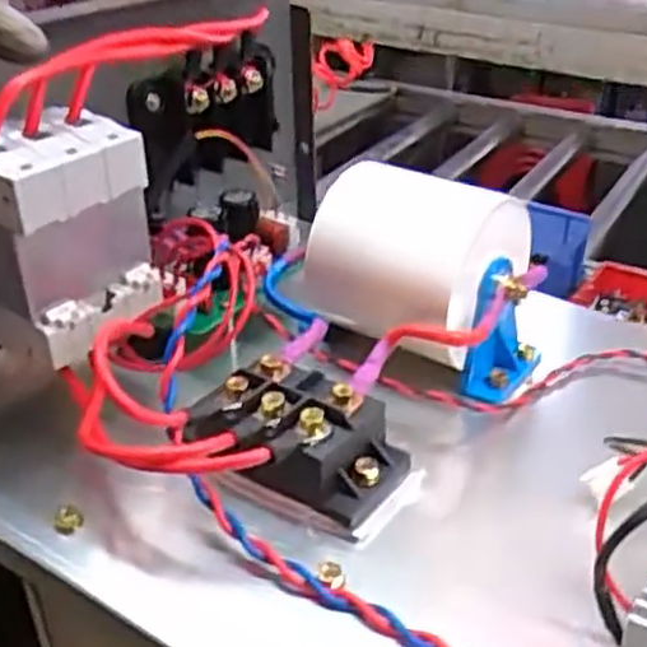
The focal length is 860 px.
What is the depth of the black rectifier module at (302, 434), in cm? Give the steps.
Edge pixels: (210, 391), (403, 486)
Physical span ≈ 7.5 cm
Apparent span = √((403 - 210)² + (486 - 391)²) = 215 px
Depth = focal length · physical span / apparent span = 860 · 7.5 / 215 = 30.0 cm
